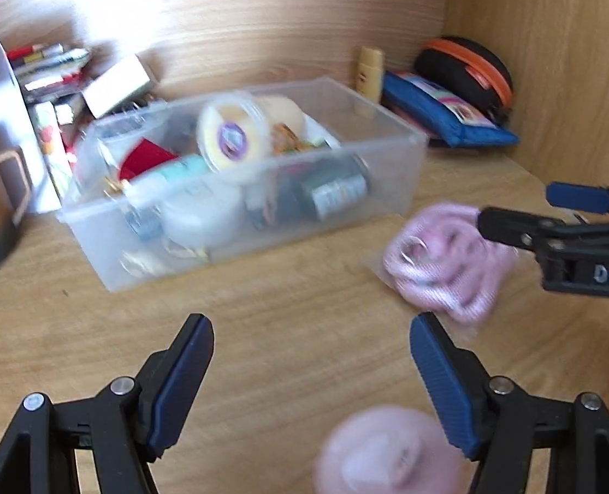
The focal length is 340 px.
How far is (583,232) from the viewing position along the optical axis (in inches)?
4.08

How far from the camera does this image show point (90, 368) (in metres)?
0.167

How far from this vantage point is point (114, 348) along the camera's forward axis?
18.0 cm

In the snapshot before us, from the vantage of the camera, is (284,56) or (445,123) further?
(284,56)

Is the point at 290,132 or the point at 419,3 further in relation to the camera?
the point at 419,3

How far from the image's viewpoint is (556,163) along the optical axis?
317 millimetres

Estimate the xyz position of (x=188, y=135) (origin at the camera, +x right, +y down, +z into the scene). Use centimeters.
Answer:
(-11.9, -11.2, 31.4)

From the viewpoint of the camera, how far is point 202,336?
0.335 ft

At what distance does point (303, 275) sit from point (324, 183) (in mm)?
65

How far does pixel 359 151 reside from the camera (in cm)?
21.3

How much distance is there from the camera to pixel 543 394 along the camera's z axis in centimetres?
15.4

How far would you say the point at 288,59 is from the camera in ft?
1.293

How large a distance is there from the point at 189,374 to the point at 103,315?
5.94 inches

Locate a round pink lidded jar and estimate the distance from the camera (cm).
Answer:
[390, 471], 10.2 cm

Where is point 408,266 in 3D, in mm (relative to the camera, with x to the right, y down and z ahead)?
(65, 12, 202)

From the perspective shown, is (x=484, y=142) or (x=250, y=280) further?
(x=484, y=142)

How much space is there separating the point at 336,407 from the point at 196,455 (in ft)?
0.253

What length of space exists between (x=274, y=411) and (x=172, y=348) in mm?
93
